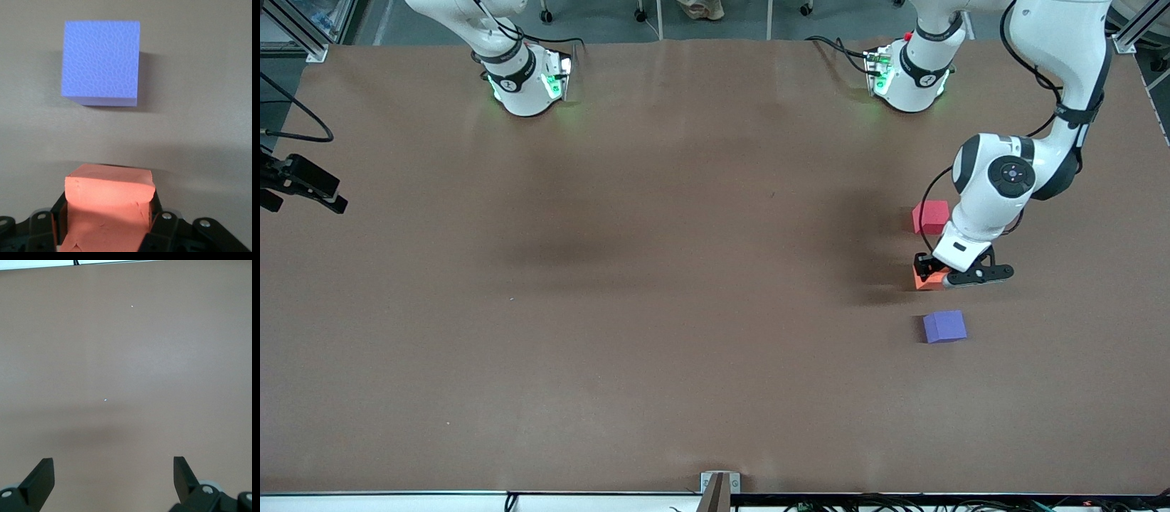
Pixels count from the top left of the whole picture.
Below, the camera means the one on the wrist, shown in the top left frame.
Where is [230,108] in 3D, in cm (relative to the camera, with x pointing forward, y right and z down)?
(21.1, 10.8, -1.8)

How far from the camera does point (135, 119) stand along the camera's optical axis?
21.5cm

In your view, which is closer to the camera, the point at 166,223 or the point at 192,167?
the point at 166,223

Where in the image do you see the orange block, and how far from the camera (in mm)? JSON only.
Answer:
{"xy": [109, 191], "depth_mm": 130}

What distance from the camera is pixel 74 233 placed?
131 mm

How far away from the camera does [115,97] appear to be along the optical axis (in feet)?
0.534

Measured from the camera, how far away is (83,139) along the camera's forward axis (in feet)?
0.713

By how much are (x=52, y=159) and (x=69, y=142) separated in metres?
0.027

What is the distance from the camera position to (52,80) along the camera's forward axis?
22.0 centimetres

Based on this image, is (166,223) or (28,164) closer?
(166,223)

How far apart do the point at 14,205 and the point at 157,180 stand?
15.9 centimetres

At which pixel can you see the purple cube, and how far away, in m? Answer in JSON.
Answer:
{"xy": [101, 60], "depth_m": 0.160}

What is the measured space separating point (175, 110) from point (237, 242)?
139 millimetres

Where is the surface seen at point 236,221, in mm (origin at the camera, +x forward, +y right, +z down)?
(208, 114, 99)

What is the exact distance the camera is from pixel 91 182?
0.130 metres

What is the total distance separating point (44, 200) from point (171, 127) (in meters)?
0.157

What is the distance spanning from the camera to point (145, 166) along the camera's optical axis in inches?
8.42

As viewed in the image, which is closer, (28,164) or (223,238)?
(223,238)

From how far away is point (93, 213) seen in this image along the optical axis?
13.0 centimetres
